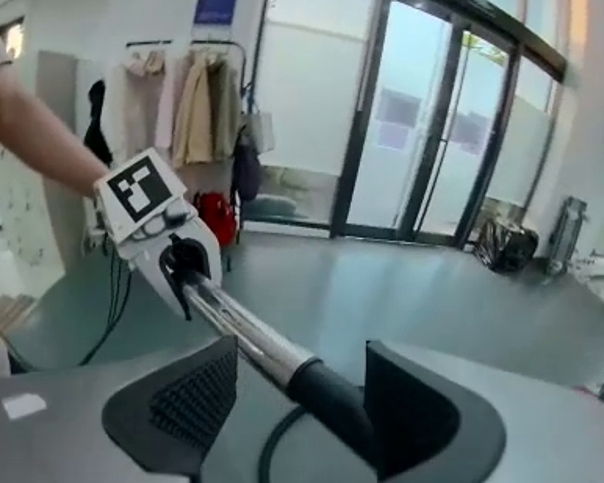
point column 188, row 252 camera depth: 292 millimetres.
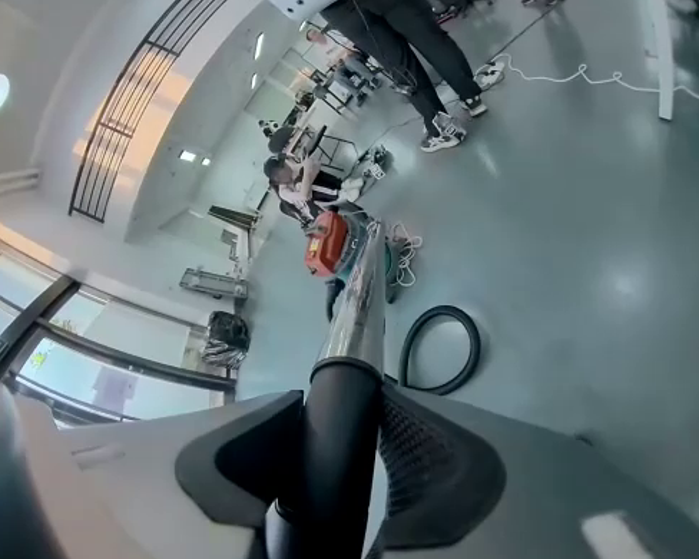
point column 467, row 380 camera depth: 668 millimetres.
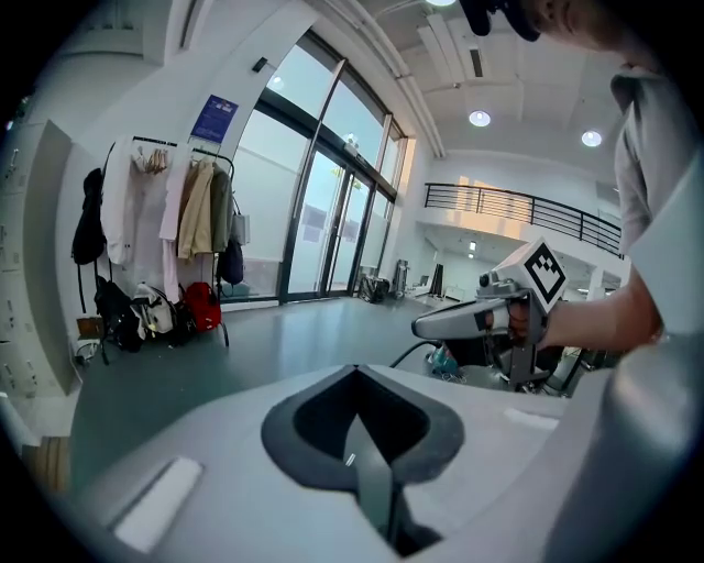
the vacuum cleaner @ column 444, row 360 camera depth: 1387 millimetres.
